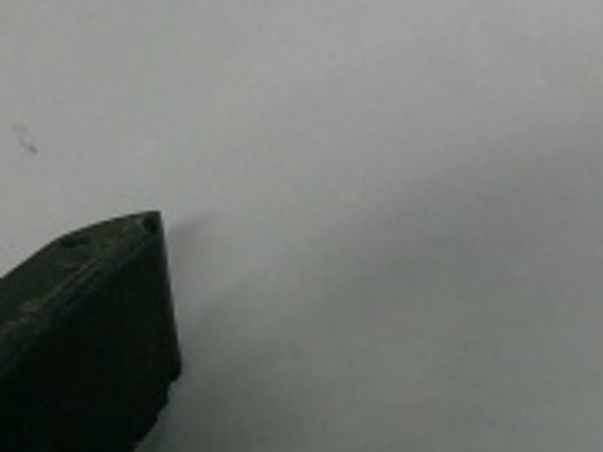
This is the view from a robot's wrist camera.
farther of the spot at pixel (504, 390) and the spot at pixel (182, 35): the spot at pixel (182, 35)
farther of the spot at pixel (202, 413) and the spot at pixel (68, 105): the spot at pixel (68, 105)
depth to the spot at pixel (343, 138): 114 millimeters
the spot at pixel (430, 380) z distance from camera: 97 millimeters
